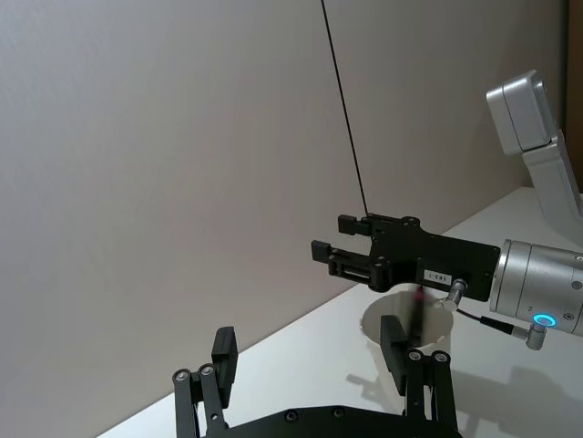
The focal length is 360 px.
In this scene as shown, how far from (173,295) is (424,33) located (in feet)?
1.93

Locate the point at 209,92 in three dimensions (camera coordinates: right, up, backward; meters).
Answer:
(-0.104, 0.166, -0.463)

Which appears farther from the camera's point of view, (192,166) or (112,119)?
(192,166)

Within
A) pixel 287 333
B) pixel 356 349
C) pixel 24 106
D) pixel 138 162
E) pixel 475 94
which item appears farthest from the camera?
pixel 475 94

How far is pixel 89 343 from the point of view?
1.525 feet

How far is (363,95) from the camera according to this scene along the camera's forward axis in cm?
57.8

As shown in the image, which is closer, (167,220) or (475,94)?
(167,220)

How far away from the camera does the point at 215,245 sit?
51.9 cm

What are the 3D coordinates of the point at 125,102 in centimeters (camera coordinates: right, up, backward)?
(-19.5, 13.9, -41.9)

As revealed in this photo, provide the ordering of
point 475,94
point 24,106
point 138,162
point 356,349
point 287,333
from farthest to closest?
point 475,94
point 287,333
point 356,349
point 138,162
point 24,106

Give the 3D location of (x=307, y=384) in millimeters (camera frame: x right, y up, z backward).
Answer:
(22, -217, -473)

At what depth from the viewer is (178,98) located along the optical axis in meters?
0.45

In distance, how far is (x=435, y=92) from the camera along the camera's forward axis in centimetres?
65.0

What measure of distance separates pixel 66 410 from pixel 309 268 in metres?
0.40

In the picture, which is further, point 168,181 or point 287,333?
point 287,333

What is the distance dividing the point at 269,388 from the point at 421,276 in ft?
1.03

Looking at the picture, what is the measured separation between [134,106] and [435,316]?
41.3cm

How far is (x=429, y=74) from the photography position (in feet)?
2.08

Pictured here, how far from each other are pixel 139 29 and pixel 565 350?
617mm

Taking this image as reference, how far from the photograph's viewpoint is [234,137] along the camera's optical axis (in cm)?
49.3

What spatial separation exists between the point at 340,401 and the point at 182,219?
307 millimetres

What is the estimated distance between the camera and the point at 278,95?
0.51m

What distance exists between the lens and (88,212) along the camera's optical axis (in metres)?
0.43
